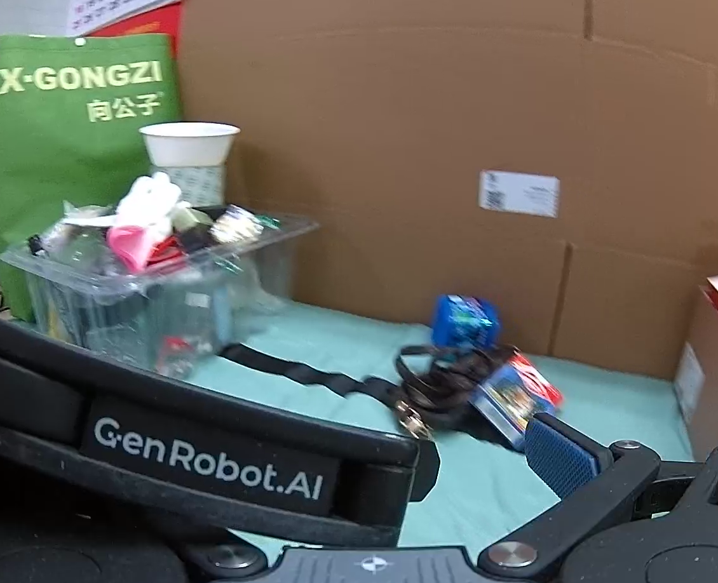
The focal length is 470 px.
### Tell me the distance between the camera and the point at <161, 184>.
17.7 inches

### Tell me the distance between the camera and the point at <276, 68>.
21.1 inches

### distance the point at <487, 531> and the point at <286, 183>
17.9 inches

### the point at <249, 201> or the point at <487, 531> nearer to camera
the point at <487, 531>

### How far is the point at <286, 183> from me, looking through this camera?
22.6 inches

